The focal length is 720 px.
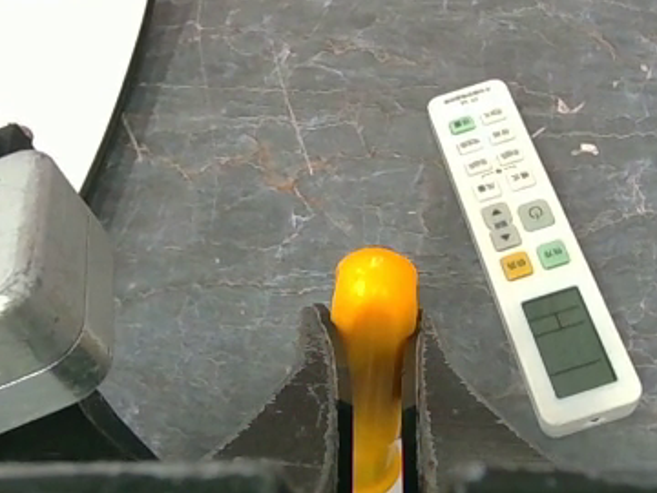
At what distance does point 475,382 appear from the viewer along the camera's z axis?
0.857 feet

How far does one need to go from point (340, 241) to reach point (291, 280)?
0.086 ft

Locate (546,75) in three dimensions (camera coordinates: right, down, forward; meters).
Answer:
(0.101, -0.079, 0.321)

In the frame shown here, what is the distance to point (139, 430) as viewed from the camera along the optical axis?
0.939 feet

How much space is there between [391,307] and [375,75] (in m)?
0.241

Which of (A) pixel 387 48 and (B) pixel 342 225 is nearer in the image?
(B) pixel 342 225

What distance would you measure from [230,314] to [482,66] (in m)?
0.163

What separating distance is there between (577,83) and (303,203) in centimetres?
13.5

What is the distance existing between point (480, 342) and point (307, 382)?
6.60 inches

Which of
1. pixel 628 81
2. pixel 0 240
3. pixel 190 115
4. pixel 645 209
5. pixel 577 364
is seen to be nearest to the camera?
pixel 0 240

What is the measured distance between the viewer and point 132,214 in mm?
340

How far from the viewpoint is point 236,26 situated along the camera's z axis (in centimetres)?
38.6

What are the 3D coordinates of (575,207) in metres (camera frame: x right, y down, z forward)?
(0.102, -0.016, 0.285)

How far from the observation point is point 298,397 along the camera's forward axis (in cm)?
10.6

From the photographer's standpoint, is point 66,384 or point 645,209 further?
point 645,209

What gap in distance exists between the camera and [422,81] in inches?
13.27

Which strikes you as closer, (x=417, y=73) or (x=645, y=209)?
(x=645, y=209)

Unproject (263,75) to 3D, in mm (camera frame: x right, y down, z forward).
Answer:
(-32, -86, 364)

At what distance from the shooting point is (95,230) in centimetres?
13.4

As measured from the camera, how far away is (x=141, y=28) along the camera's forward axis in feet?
1.222

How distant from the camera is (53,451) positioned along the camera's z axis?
0.198 m

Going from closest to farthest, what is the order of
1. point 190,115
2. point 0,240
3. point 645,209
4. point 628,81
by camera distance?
point 0,240
point 645,209
point 628,81
point 190,115

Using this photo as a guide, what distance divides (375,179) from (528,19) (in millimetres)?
114
